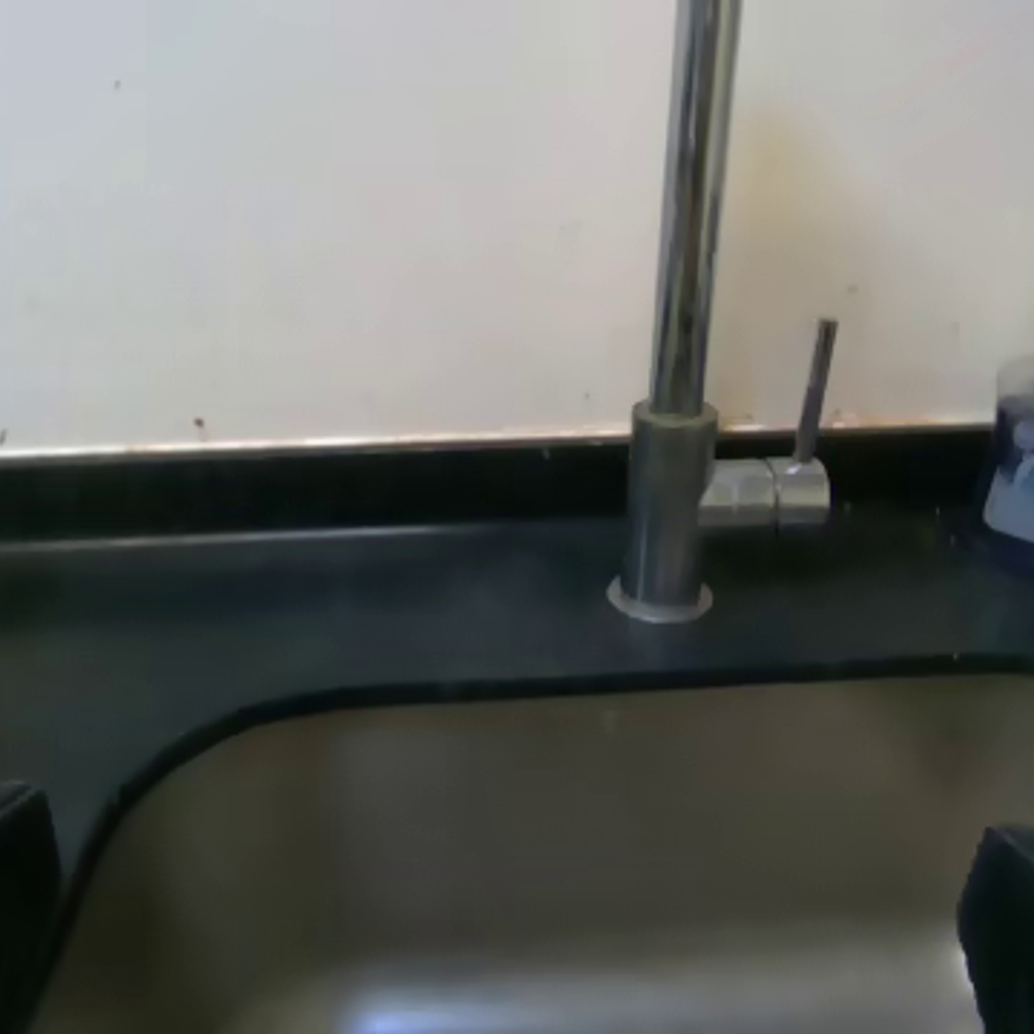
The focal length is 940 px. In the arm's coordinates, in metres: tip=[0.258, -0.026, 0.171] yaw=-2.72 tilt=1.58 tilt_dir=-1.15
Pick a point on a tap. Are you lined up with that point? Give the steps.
Tap: pixel (687, 288)
Going straight down, the gripper lands: below the picture
Offset right in the picture ≈ 0.064 m
Offset up in the picture ≈ 0.304 m
Picture right, in the arm's axes = (cos(yaw), sin(yaw)) = (cos(-2.72), sin(-2.72)) = (-0.912, -0.409)
Picture up, in the arm's axes = (-sin(yaw), cos(yaw)) = (0.409, -0.912)
Move = offset right × picture right + offset up × picture up = 0.064 × (-0.912, -0.409) + 0.304 × (0.409, -0.912) = (0.066, -0.303) m
Target = tip + move = (0.258, -0.026) + (0.066, -0.303) = (0.324, -0.329) m
Length of the move = √(0.066² + (-0.303)²) = 0.310 m
Lined up (within 0.02 m)? 0.310 ≥ 0.02, so no
